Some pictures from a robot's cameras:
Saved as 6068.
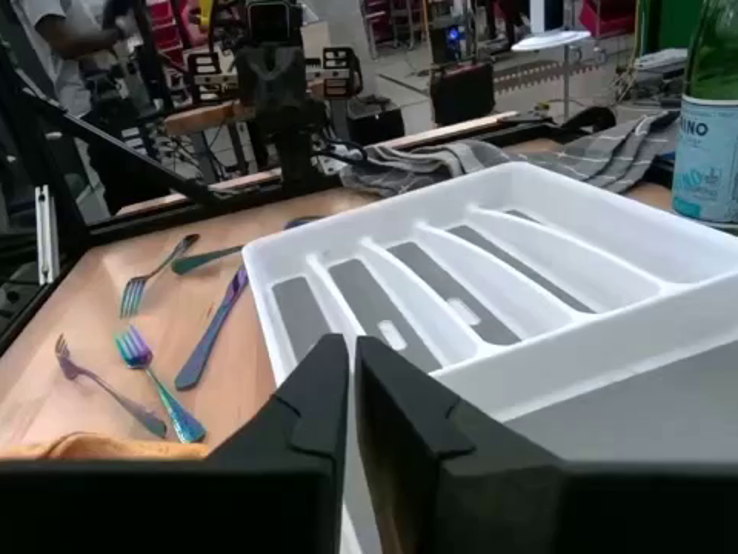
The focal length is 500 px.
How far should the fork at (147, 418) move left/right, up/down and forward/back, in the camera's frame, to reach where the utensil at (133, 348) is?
0.041 m left; 0.039 m up; 0.089 m forward.
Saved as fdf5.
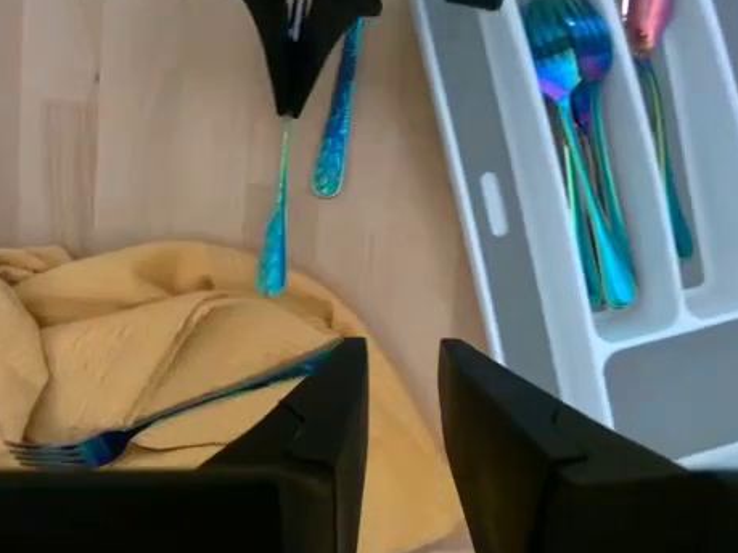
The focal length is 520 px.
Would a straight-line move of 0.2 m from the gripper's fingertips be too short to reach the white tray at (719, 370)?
Yes.
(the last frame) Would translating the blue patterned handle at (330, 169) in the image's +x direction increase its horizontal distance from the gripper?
No.
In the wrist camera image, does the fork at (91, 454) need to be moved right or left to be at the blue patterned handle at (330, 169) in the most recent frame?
Right.
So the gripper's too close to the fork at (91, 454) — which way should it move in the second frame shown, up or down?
Up.
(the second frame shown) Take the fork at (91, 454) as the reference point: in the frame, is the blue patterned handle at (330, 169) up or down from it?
Up.
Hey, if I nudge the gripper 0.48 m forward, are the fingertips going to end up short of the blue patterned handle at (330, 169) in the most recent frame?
No.
